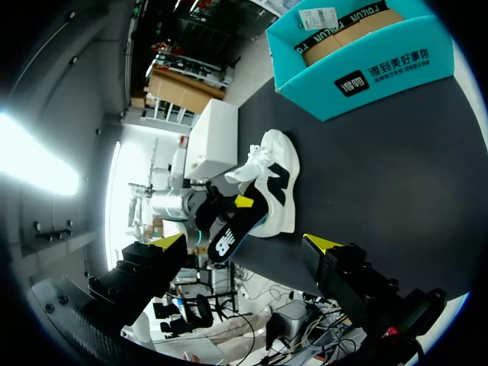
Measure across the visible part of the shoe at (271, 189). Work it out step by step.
Actual size ~ 24.7 cm
Edges: (252, 145), (289, 232)
Size in pixels = sqrt((289 - 252)**2 + (232 - 145)**2) = 95 px
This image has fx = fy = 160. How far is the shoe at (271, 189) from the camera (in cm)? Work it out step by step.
Depth = focal length * actual size / size in pixels = 160 * 24.7 / 95 = 41.6 cm
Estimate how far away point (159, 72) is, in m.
2.462
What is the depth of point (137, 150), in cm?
403.9
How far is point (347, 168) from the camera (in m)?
0.281
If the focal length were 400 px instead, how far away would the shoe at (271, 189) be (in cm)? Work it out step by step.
Depth = focal length * actual size / size in pixels = 400 * 24.7 / 95 = 104.0 cm
